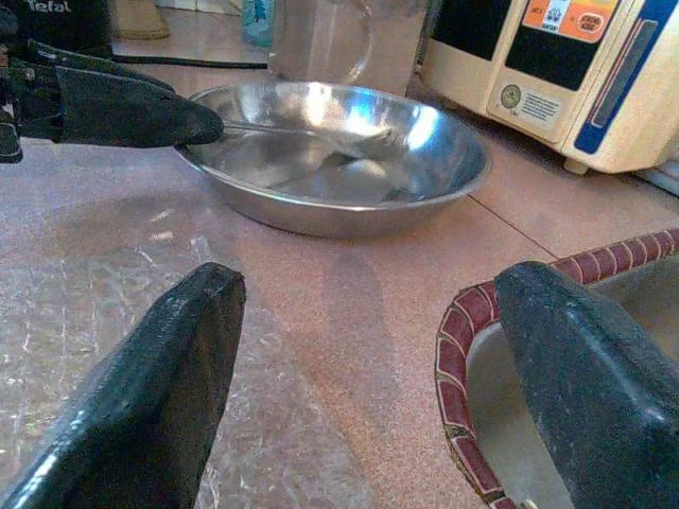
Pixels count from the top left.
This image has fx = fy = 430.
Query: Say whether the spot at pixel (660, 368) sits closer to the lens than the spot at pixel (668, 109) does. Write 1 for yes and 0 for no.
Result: 1
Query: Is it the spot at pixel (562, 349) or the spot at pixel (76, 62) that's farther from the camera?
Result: spot at pixel (76, 62)
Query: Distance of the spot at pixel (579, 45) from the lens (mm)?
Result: 312
